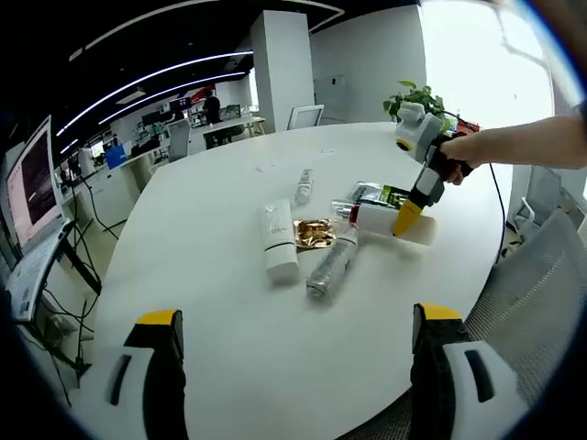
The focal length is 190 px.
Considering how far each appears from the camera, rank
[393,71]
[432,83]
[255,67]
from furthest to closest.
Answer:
[255,67] > [393,71] > [432,83]

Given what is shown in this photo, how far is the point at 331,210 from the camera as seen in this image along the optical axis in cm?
35.7

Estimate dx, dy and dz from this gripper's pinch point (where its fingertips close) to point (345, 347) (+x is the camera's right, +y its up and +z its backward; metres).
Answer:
(0.050, -0.077, -0.034)

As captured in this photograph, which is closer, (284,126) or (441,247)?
(441,247)

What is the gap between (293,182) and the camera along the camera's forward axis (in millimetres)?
469

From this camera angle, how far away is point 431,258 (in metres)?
0.235

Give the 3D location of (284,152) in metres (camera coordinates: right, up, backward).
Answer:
(-0.048, 0.251, -0.697)

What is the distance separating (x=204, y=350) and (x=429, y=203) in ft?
1.059

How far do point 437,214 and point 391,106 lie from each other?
84.8cm

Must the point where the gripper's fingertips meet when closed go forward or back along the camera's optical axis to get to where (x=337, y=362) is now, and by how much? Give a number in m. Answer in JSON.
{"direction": "forward", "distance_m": 0.022}

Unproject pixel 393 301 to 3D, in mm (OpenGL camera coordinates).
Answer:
(113, -96, -194)

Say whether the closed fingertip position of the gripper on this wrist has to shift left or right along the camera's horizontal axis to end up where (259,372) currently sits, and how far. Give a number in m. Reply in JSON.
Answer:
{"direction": "left", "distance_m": 0.035}

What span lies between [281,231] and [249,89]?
6464 millimetres

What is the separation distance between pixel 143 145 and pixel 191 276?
245.1 cm

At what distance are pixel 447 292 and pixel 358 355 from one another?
0.143m

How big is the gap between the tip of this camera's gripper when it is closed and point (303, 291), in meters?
0.105

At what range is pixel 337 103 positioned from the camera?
295.4 centimetres

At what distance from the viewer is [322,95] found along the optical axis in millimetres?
3129

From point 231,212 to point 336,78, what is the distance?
3.437 metres

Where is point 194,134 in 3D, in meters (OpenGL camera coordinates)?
(-1.216, 1.011, -1.907)

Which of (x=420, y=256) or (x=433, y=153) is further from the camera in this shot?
(x=420, y=256)

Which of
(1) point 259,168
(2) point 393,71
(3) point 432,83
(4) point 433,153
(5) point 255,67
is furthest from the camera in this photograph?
(5) point 255,67

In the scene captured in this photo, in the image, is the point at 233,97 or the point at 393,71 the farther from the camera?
the point at 233,97

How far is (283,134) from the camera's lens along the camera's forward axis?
40.37 inches

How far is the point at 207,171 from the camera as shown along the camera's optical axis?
629mm

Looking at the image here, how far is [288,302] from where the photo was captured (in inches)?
8.31

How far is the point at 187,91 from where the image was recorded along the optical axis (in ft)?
13.753
